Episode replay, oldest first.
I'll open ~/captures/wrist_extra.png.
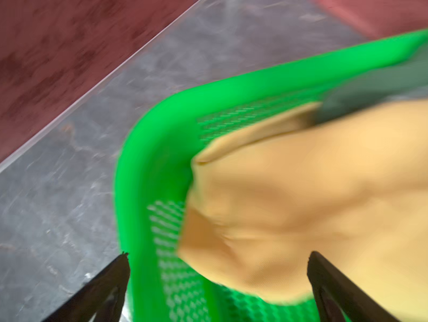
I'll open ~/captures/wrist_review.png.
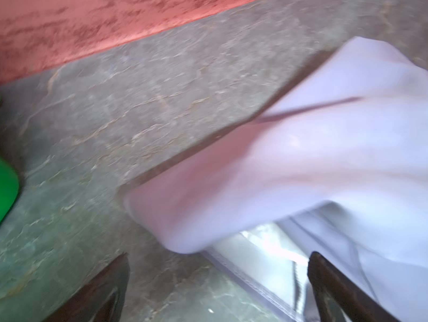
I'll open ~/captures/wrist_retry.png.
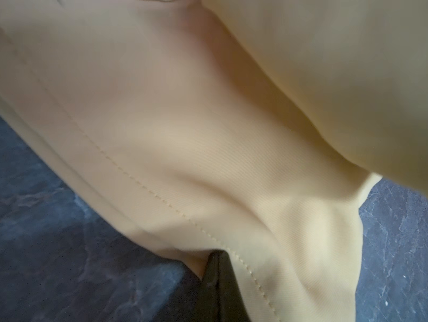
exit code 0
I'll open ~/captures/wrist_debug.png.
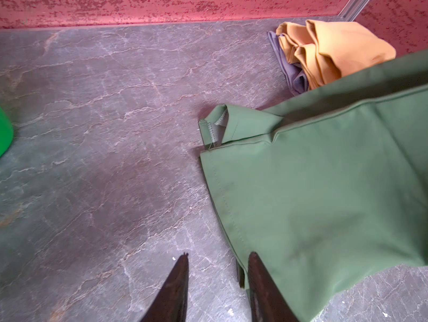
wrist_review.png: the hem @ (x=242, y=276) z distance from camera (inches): 6.4
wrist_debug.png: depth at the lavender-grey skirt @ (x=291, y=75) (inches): 13.8
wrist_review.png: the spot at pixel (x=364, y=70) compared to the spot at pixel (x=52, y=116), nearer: spot at pixel (x=364, y=70)
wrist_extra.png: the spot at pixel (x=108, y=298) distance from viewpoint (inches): 3.2
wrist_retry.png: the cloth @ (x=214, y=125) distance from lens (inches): 4.0
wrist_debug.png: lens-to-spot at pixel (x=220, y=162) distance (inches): 9.6
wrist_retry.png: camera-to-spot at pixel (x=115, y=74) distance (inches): 3.7
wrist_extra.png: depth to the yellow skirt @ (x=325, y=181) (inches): 6.2
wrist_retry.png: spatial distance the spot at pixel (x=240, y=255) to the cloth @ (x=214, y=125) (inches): 2.7
